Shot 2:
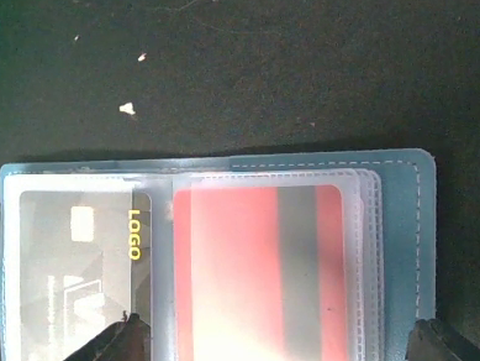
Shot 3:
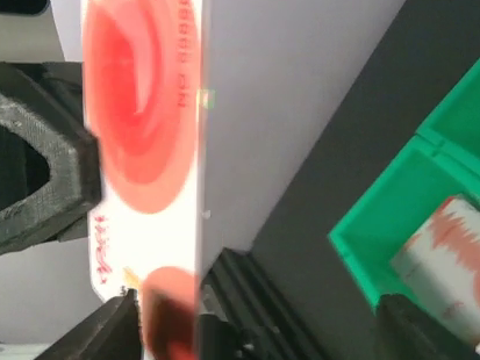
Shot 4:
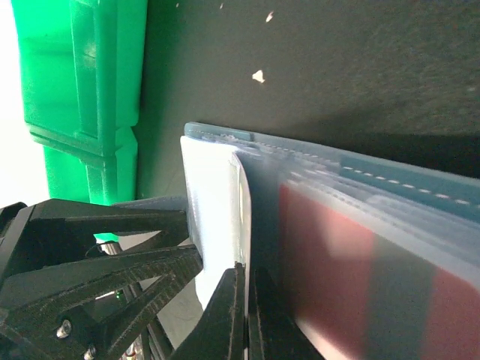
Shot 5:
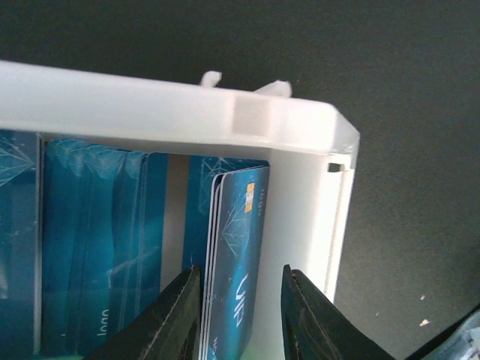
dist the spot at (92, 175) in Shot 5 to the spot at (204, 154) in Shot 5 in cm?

4.5 centimeters

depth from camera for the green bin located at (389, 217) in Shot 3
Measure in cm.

41.2 centimeters

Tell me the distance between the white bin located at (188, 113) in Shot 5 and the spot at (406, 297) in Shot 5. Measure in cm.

17.8 centimeters

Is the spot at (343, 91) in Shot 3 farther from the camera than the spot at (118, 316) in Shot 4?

yes

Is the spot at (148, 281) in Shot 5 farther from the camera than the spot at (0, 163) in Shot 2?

no

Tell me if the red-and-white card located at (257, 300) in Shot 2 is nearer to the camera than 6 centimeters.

no

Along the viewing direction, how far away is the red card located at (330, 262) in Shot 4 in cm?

7.4 centimeters

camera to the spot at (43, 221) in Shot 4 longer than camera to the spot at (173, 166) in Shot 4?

no

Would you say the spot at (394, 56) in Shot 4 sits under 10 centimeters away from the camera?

yes

